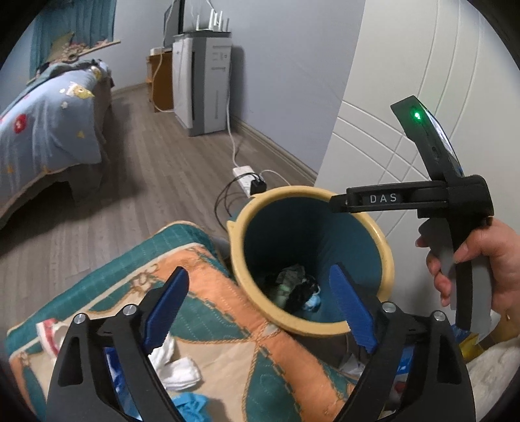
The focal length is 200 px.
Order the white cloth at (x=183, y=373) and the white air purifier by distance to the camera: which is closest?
the white cloth
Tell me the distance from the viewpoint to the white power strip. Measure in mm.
730 mm
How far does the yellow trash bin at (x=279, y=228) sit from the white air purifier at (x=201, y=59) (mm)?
912 mm
